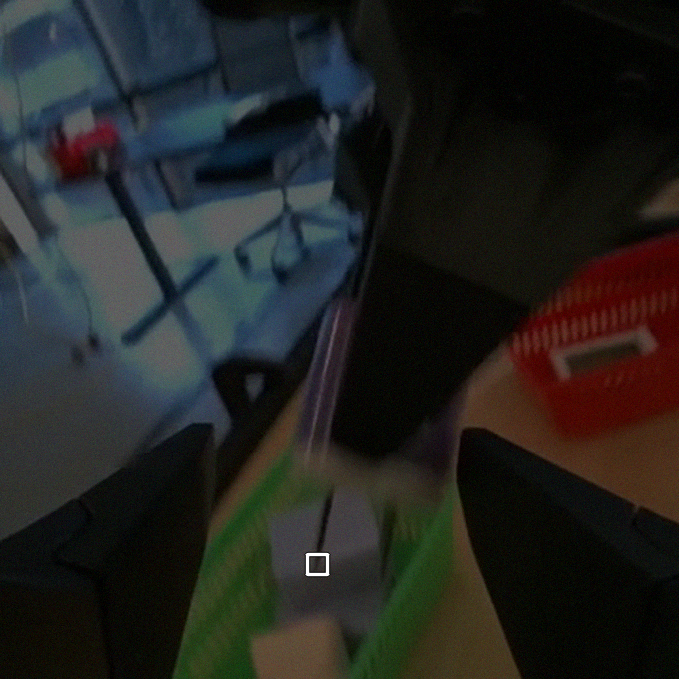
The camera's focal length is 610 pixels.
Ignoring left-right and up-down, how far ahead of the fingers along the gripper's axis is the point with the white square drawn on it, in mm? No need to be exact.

144 millimeters in the pointing direction.

